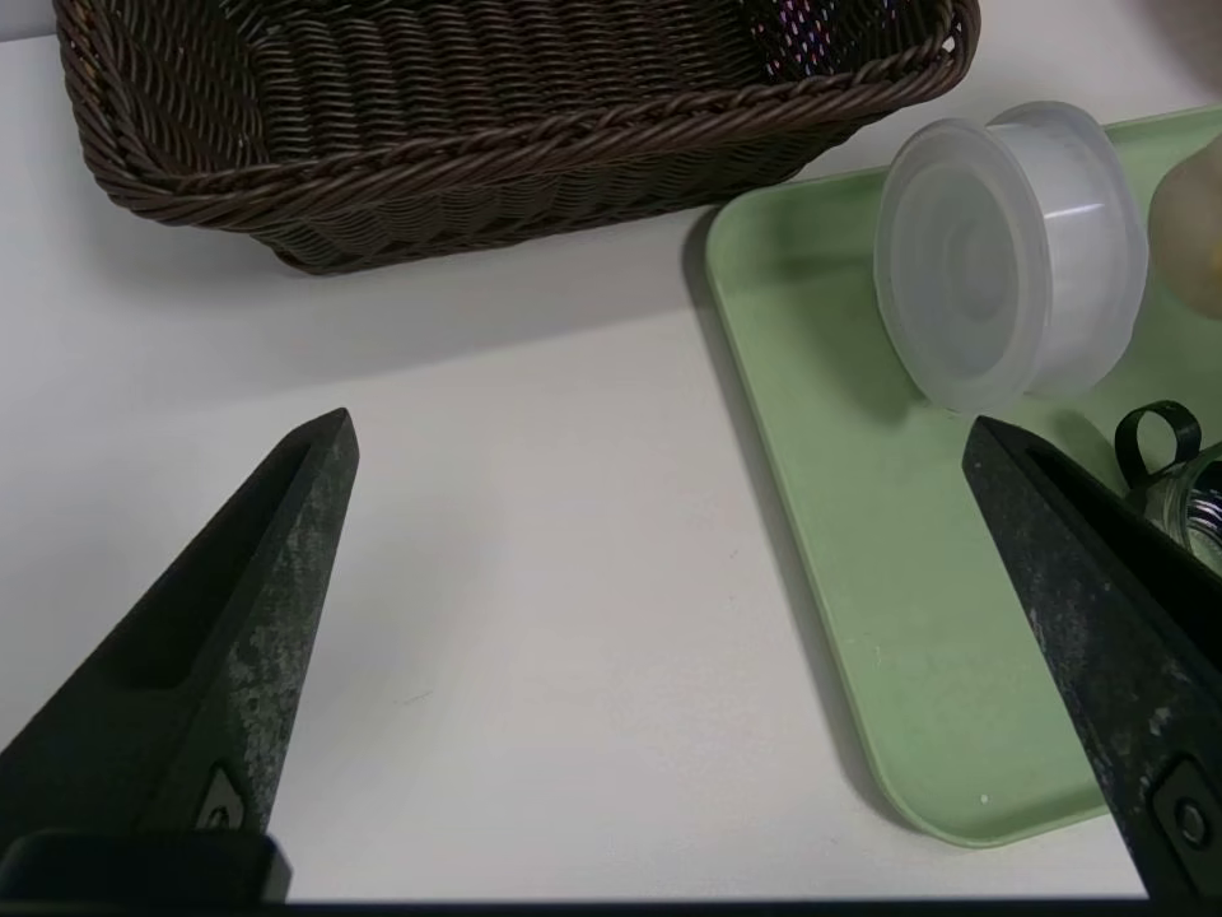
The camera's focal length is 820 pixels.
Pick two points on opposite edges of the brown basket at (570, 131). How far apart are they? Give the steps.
Actual size: about 26.7 cm
Edges: (80, 136), (849, 136)
Apparent size = 849 - 80 = 769 px
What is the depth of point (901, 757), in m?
0.29
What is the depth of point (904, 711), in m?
0.30
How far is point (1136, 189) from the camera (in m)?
0.38
